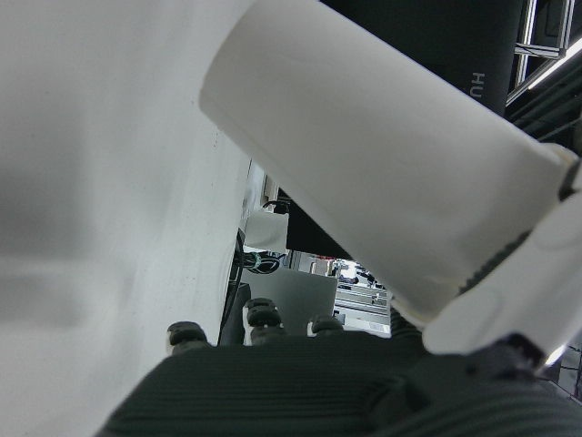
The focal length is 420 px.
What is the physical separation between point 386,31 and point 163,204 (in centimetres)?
54.0

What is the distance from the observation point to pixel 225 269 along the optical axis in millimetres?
472

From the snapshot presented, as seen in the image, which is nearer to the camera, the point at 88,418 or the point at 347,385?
the point at 347,385

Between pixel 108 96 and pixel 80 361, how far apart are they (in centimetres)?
13.8

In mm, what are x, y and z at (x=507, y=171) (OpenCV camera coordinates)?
(58, -13, 113)

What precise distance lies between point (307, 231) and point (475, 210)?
2.020ft

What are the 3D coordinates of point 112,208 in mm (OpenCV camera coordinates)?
(-97, -7, 228)

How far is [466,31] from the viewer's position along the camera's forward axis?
0.644 m

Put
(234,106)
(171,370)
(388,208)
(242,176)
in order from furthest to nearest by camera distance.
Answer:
(242,176), (234,106), (388,208), (171,370)

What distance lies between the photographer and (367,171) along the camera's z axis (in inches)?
4.67

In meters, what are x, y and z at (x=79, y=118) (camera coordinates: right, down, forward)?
(-0.095, -0.046, 0.189)

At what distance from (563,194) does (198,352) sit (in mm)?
99

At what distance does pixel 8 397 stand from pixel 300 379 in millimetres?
154

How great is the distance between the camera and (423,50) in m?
0.659

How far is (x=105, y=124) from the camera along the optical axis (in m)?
0.209

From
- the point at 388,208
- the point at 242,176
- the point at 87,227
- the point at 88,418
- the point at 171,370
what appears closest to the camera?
the point at 171,370

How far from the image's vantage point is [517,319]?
0.262ft

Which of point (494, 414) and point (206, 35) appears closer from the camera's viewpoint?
point (494, 414)

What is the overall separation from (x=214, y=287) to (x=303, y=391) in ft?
1.209

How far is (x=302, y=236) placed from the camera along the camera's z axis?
731 mm

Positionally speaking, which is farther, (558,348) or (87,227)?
(87,227)

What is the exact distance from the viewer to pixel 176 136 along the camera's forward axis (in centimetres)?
29.3

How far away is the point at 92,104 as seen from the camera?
0.197 m
